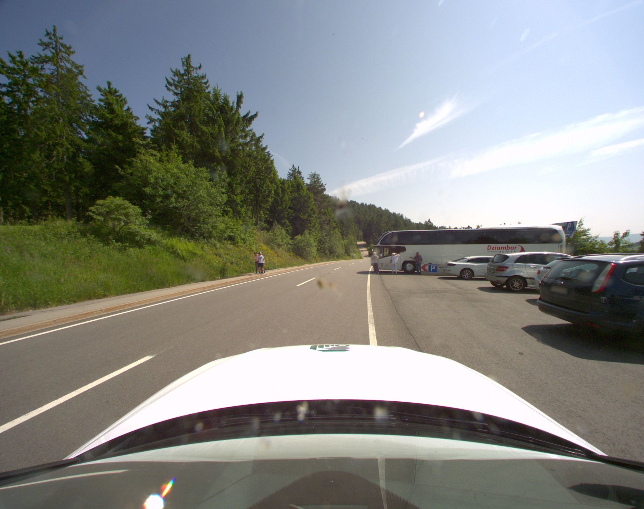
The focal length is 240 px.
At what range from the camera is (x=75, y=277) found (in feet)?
28.6

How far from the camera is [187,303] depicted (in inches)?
311

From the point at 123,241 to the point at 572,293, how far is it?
17.1m

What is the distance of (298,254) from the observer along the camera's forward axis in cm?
3829

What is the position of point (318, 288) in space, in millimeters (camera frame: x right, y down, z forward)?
(-369, 1548, 10677)

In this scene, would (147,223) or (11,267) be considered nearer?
(11,267)

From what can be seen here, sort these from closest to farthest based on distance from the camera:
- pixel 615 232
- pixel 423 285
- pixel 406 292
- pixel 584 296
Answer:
1. pixel 584 296
2. pixel 406 292
3. pixel 423 285
4. pixel 615 232

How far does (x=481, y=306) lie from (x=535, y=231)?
14170 mm

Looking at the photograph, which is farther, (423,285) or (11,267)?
(423,285)

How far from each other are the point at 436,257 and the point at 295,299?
550 inches

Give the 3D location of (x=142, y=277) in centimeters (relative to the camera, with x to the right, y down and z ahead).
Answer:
(-815, 108, 1070)

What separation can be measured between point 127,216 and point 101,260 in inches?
114

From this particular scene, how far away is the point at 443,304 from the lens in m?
7.24

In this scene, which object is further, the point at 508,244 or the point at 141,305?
the point at 508,244

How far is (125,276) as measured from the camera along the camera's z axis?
1032 centimetres

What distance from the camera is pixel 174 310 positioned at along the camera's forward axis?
700 cm

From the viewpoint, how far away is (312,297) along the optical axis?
8.49 m

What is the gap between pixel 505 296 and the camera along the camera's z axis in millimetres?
8440

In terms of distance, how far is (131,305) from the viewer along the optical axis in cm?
740

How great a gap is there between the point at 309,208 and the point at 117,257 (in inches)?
1500

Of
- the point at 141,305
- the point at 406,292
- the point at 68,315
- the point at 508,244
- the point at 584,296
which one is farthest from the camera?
the point at 508,244

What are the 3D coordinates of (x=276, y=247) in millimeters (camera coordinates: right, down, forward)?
(-6933, -721, 33518)

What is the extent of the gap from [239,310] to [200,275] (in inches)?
365
